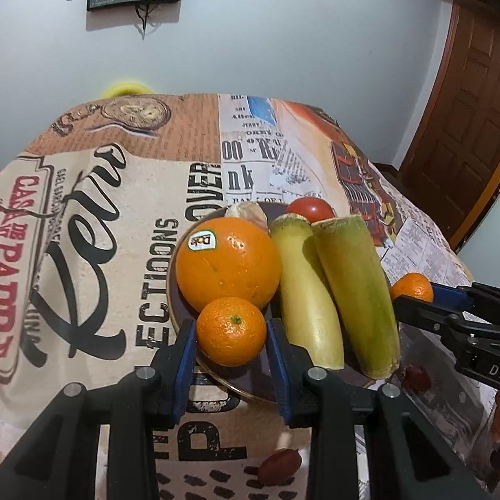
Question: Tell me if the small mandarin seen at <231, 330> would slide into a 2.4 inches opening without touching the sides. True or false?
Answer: True.

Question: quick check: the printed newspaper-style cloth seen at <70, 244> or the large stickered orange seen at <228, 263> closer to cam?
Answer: large stickered orange

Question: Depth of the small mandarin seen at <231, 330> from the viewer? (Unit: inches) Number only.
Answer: 4.1

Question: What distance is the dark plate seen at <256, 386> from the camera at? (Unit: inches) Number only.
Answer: 5.4

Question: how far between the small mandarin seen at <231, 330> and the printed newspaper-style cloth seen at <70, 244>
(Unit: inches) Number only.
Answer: 6.7

